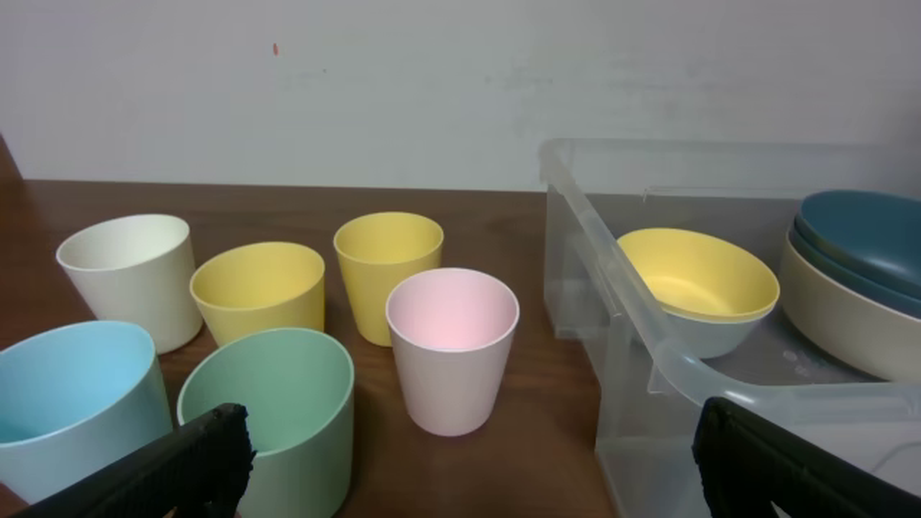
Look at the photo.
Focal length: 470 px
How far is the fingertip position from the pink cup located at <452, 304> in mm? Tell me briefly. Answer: 209 millimeters in a straight line.
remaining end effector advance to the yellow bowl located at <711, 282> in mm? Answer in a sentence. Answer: It's 261 millimeters.
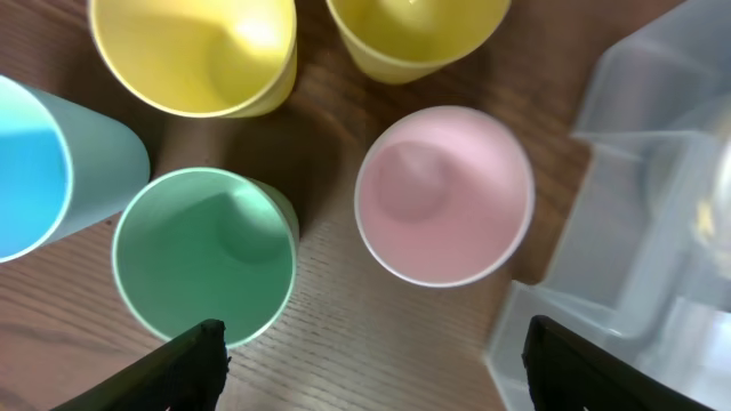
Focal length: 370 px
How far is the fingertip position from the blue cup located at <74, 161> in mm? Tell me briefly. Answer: 138 millimeters in a straight line.
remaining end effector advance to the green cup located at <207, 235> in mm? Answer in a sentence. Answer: It's 120 millimeters.
